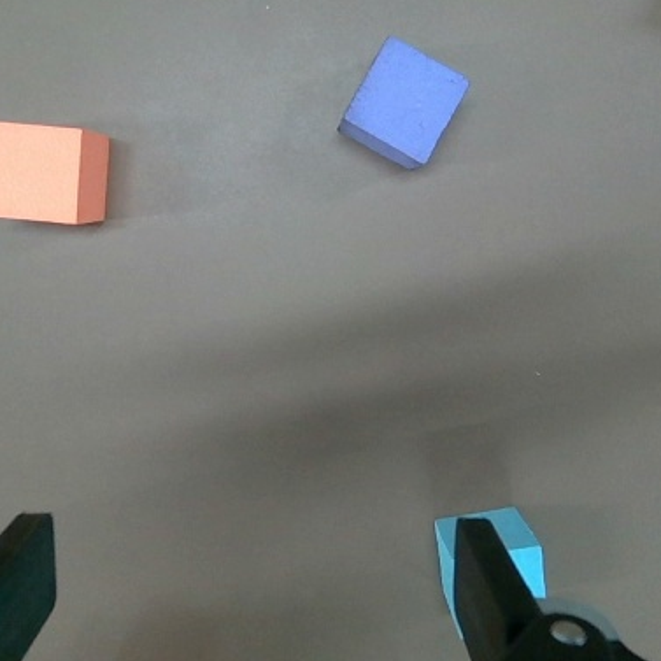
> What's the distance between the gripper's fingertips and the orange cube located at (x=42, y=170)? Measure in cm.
32.1 cm
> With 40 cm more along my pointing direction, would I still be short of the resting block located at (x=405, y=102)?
No
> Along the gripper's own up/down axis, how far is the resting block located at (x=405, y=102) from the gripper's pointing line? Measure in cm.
Up: 14.6 cm
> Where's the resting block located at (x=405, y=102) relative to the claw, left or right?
Right
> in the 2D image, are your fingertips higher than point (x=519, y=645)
Yes
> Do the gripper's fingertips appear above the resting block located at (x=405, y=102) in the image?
No
